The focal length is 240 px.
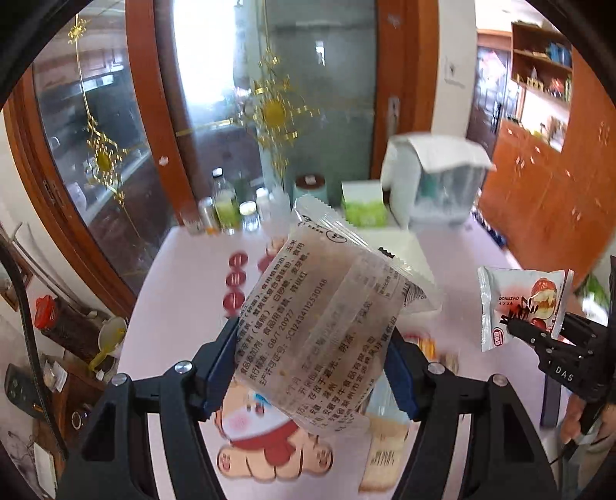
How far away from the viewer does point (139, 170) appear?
64.8cm

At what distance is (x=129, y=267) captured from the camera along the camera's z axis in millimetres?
1011

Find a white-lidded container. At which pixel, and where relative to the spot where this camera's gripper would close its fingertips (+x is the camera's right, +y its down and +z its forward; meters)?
(435, 181), offset (0.355, -0.252, 0.423)

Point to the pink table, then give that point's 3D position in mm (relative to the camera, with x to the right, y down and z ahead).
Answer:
(185, 269), at (-346, 27, 616)

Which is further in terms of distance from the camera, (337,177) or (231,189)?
(337,177)

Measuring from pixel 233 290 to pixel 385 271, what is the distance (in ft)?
1.66

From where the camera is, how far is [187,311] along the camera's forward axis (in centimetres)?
52.1

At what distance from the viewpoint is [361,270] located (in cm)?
10.9

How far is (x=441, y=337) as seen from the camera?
444mm

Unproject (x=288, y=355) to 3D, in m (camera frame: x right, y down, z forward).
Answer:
(-0.008, 0.042, 0.100)

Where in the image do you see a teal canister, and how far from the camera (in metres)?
(310, 189), 0.637 metres

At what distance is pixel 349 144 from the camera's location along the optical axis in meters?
0.66

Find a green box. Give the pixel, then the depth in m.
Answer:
(365, 207), 0.672 m

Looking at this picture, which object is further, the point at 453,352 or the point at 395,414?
the point at 453,352

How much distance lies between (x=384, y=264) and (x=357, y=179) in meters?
0.72

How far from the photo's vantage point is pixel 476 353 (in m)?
0.40

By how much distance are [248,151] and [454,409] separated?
73.0 cm

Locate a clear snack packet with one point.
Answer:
(320,319)

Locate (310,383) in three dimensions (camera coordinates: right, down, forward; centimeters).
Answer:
(0.2, 5.5, 9.6)

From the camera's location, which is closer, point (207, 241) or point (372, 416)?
point (372, 416)

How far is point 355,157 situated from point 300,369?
72.7 cm

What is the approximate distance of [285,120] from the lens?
0.58m
